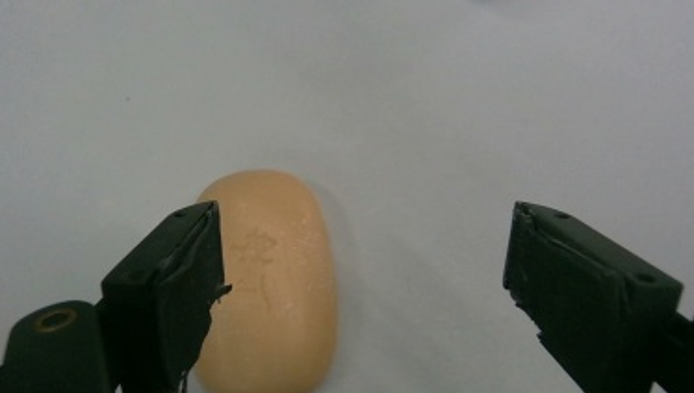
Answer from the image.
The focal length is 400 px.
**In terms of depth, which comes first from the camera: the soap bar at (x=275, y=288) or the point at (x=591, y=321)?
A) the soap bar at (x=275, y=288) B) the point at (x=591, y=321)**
B

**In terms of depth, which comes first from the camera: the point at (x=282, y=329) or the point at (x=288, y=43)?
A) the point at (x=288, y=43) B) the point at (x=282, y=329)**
B

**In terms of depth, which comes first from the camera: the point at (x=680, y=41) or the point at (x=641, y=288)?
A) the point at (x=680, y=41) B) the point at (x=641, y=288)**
B

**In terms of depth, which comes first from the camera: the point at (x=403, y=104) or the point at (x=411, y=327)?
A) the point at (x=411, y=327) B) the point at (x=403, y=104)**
A

